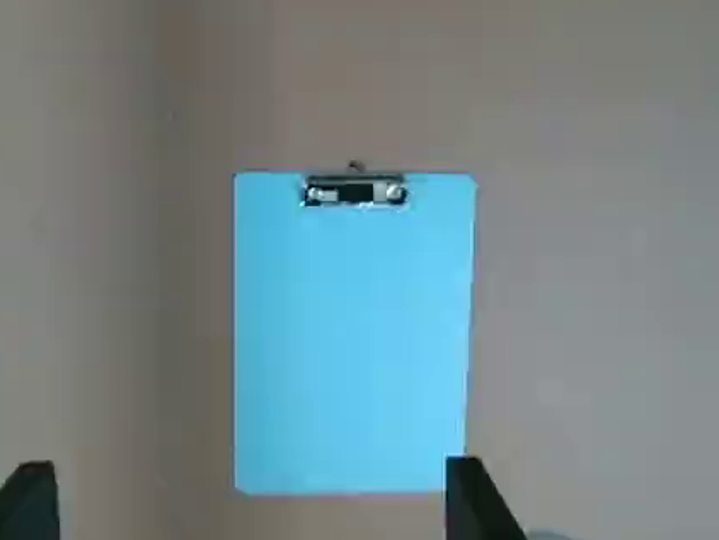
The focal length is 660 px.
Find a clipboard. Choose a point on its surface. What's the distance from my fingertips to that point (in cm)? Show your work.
Where the fingertips would meet: pixel (257, 462), depth ≈ 15.6 cm
Clipboard: pixel (353, 263), depth ≈ 61.6 cm
Ahead = object depth - fingertip depth = 61.6 - 15.6 = 46.0 cm
Right of the fingertips ≈ 6.4 cm
Down from the fingertips ≈ -2.5 cm
Total distance = sqrt(ahead^2 + right^2 + down^2) = sqrt(46.0^2 + 6.4^2 + (-2.5)^2) = 46.5 cm
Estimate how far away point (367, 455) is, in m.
0.63
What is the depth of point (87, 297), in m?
0.61
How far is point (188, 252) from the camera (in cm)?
60.7
